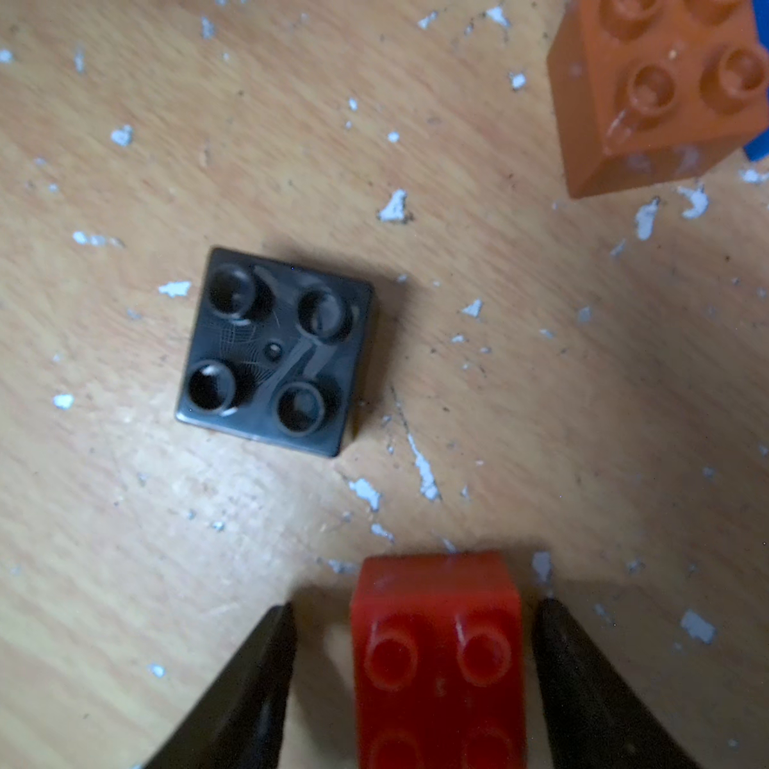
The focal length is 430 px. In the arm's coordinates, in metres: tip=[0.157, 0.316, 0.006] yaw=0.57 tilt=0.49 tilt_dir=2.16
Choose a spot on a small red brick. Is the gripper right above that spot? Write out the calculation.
Small red brick: pixel (436, 666)
Spot straight below the gripper: (403, 626)
Gap right in the picture ≈ 0.006 m
Gap up in the picture ≈ 0.002 m
Picture right, in the arm's axes = (cos(yaw), sin(yaw)) = (cos(0.57), sin(0.57)) = (0.842, 0.540)
Picture up, in the arm's axes = (-sin(yaw), cos(yaw)) = (-0.540, 0.842)
Move = gap right * picture right + gap up * picture up = 0.006 * (0.842, 0.540) + 0.002 * (-0.540, 0.842) = (0.004, 0.005) m
New position = tip + move = (0.157, 0.316) + (0.004, 0.005) = (0.161, 0.321) m
Length of the move = sqrt(0.004^2 + 0.005^2) = 0.006 m
Lined up (within 0.02 m)? 0.006 < 0.02, so yes
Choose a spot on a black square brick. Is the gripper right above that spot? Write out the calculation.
Black square brick: pixel (276, 352)
Spot straight below the gripper: (403, 626)
Gap right in the picture ≈ -0.024 m
Gap up in the picture ≈ 0.056 m
Picture right, in the arm's axes = (cos(yaw), sin(yaw)) = (cos(0.57), sin(0.57)) = (0.842, 0.540)
Picture up, in the arm's axes = (-sin(yaw), cos(yaw)) = (-0.540, 0.842)
Move = gap right * picture right + gap up * picture up = -0.024 * (0.842, 0.540) + 0.056 * (-0.540, 0.842) = (-0.050, 0.034) m
New position = tip + move = (0.157, 0.316) + (-0.050, 0.034) = (0.107, 0.350) m
Length of the move = sqrt((-0.050)^2 + 0.034^2) = 0.060 m
Lined up (within 0.02 m)? 0.060 >= 0.02, so no
